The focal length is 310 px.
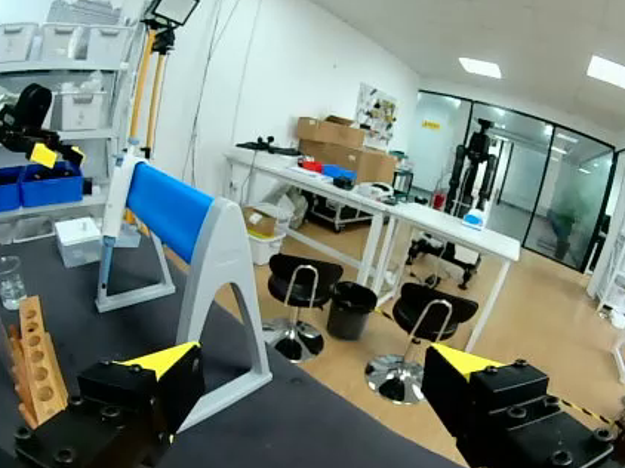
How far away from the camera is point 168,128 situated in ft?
7.66

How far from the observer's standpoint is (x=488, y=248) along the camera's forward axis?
140.5cm

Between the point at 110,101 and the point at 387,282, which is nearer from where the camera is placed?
the point at 110,101

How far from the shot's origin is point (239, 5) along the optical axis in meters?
2.30

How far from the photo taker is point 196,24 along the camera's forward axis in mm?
2103

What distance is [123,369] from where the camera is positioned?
0.07 metres

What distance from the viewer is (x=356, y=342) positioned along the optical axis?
68.09 inches

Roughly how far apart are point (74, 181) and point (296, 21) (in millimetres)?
2768

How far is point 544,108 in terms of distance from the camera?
391.0 cm

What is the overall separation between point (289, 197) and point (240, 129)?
885 mm

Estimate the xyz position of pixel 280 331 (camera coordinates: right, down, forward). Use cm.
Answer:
(-17.3, 52.4, 163.0)

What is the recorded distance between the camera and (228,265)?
0.938ft

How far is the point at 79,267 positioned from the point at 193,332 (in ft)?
1.62

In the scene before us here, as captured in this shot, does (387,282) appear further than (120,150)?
Yes

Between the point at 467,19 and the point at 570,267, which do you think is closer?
the point at 467,19

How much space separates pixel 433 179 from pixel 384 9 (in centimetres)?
356.8

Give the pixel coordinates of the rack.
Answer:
[34, 357]

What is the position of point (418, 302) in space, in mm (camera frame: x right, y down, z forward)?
(416, 270, 1161)
